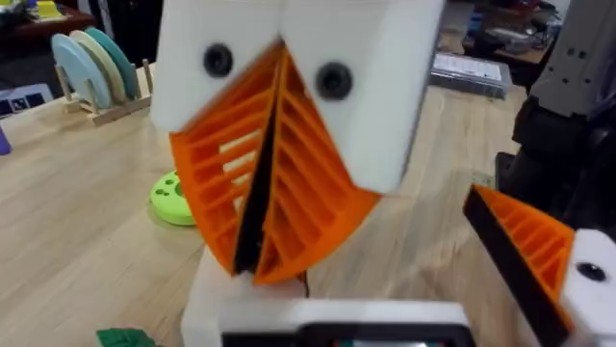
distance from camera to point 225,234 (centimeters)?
around 14.9 cm
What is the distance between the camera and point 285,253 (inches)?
around 5.4 in
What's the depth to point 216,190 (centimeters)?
around 14.8 cm
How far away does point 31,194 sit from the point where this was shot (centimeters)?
around 40.2 cm
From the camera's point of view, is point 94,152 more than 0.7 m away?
no
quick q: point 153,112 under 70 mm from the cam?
no
